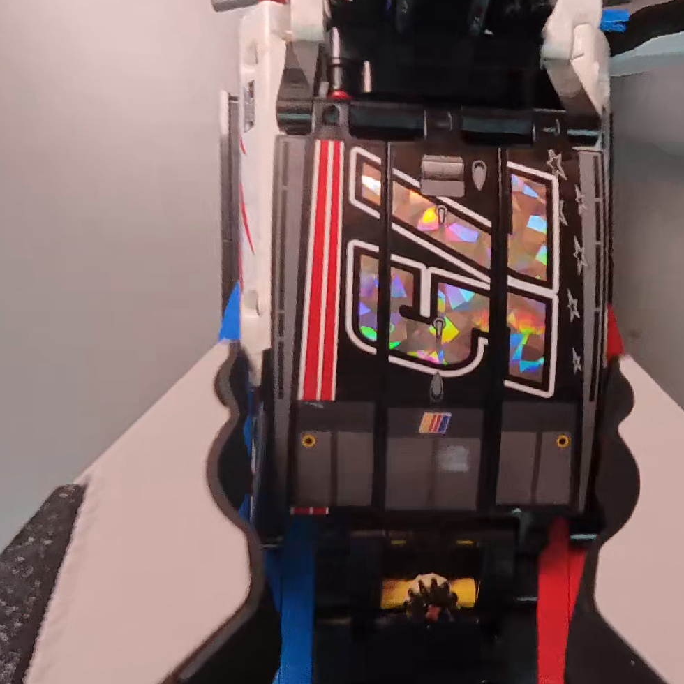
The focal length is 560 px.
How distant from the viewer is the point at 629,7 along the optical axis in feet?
0.659

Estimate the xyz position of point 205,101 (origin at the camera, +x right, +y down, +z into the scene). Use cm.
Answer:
(-4.2, -7.7, 20.6)

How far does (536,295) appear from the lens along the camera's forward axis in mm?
121

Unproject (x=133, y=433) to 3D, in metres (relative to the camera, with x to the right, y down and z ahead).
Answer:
(-0.037, 0.018, 0.109)

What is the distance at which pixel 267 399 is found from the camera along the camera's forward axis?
132 millimetres

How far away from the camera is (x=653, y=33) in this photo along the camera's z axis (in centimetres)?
16.0

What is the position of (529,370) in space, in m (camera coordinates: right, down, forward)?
(0.043, 0.007, 0.120)

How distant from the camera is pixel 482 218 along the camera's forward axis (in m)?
0.124

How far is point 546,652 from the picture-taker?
0.413ft

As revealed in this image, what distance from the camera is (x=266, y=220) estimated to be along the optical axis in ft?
0.489

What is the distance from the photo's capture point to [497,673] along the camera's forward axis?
0.415 feet

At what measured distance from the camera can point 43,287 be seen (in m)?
0.201
